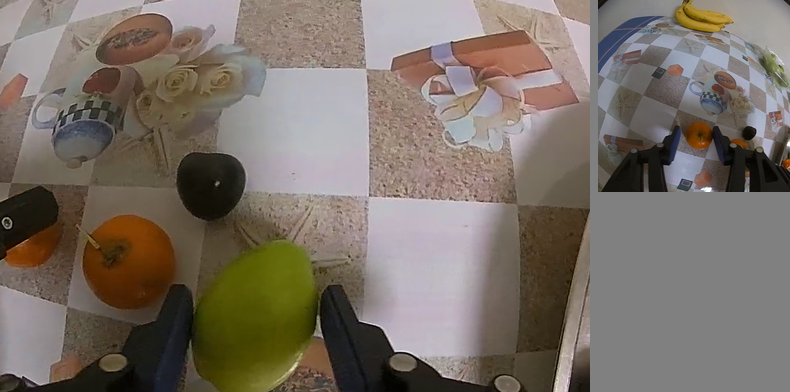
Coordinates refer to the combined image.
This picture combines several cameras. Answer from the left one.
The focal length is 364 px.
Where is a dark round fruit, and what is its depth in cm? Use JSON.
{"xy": [210, 185], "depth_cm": 13.2}
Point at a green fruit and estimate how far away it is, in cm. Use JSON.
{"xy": [254, 316], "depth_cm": 10.1}
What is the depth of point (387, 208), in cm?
13.4
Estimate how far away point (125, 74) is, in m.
0.184
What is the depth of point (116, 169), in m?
0.167
